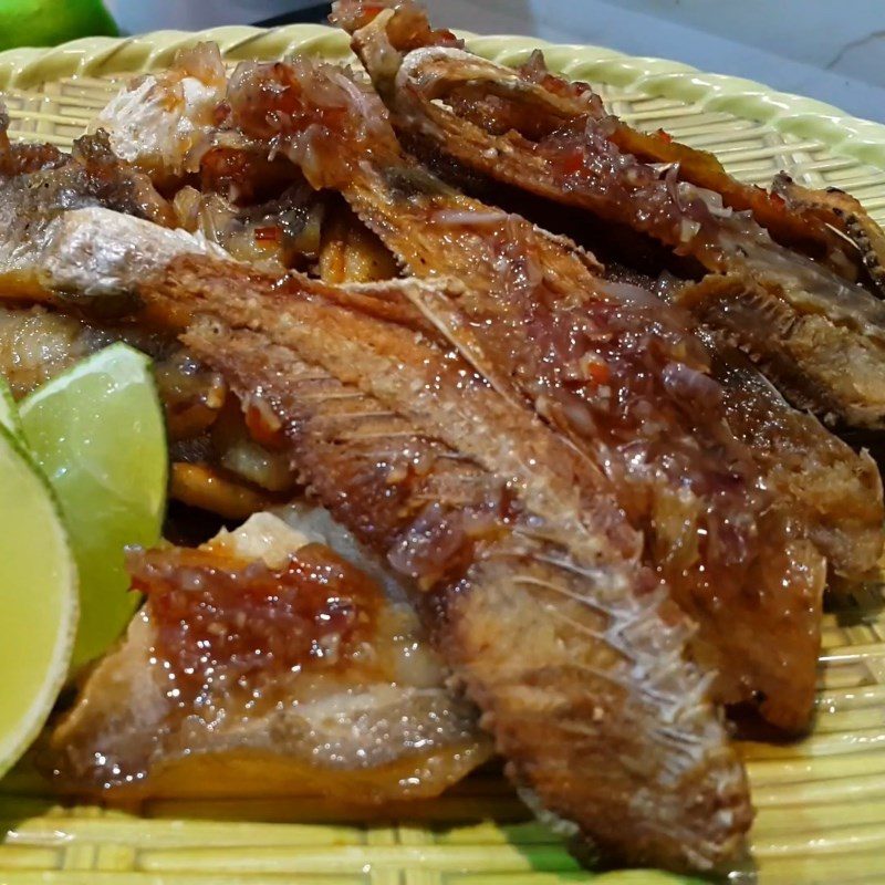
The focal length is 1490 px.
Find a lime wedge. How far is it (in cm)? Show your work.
Location: (103, 477)
Edges: (99, 351), (105, 647)
Size in the image = √((105 - 99)² + (647 - 351)²) = 296 px
True size ≈ 4.9 cm
Distance = focal length × true size / size in the image = 1490 × 4.9 / 296 = 24.7 cm
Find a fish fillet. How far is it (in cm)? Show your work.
Location: (264, 683)
Edges: (85, 683), (470, 706)
Size in the image = √((470 - 85)² + (706 - 683)²) = 386 px
True size ≈ 6.0 cm
Distance = focal length × true size / size in the image = 1490 × 6.0 / 386 = 23.2 cm
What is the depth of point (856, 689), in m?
0.248
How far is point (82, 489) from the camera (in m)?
0.245
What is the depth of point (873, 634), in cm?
25.8
